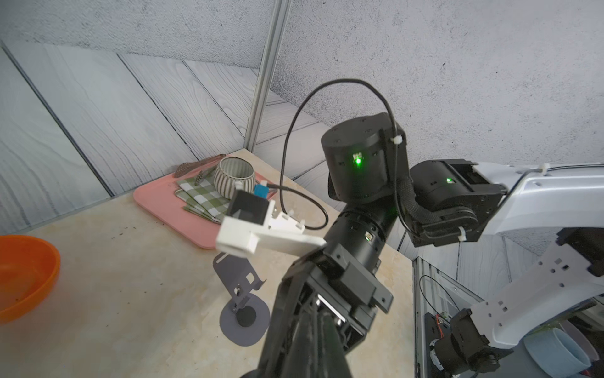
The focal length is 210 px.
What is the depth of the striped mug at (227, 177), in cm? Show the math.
True span ≈ 9.7 cm
Opposite edges: (213, 182), (253, 170)
Span in the image = sqrt((253 - 213)^2 + (182 - 170)^2) = 42 px
Depth = focal length * true span / span in the image = 210 * 9.7 / 42 = 48.5 cm
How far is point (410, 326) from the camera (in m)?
0.503
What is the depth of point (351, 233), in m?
0.188
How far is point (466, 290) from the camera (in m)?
0.673
